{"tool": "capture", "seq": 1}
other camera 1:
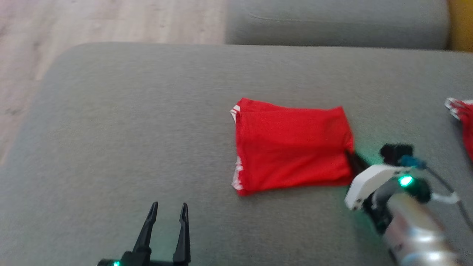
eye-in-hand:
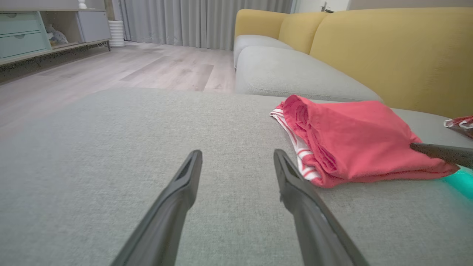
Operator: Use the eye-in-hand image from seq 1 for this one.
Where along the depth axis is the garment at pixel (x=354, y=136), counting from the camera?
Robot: 9.1 in
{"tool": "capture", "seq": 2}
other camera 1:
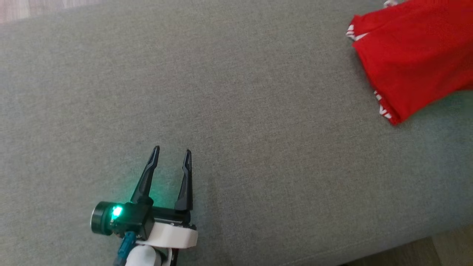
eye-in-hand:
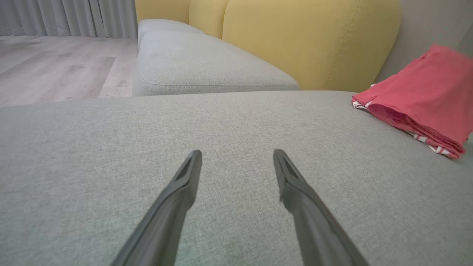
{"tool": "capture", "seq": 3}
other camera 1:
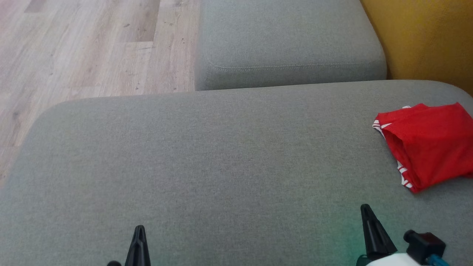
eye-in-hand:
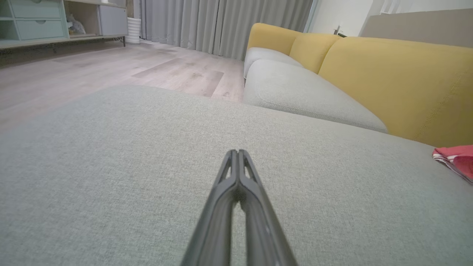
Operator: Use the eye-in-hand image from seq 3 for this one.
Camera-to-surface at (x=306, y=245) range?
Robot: 6.6 in
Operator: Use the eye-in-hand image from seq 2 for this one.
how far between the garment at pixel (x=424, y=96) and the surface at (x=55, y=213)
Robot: 18.5 in
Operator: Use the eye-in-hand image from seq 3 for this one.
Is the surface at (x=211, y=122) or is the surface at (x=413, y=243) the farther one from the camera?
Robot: the surface at (x=211, y=122)
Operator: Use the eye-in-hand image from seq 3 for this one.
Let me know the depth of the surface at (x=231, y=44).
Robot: 131.3 in
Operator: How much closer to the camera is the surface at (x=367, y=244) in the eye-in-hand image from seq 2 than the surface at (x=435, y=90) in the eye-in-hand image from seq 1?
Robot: 17.7 in
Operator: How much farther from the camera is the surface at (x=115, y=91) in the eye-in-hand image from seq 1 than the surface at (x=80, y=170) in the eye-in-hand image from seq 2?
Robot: 10.0 in
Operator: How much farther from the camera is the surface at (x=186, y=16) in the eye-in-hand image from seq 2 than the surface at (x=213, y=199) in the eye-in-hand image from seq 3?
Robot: 84.1 in
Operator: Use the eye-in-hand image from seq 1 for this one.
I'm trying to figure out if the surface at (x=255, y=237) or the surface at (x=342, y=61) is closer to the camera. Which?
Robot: the surface at (x=255, y=237)
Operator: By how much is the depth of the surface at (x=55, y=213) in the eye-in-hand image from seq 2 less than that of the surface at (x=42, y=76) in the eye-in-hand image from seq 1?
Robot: 51.8 in
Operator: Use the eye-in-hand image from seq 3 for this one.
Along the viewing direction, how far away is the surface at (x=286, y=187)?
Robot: 8.7 in
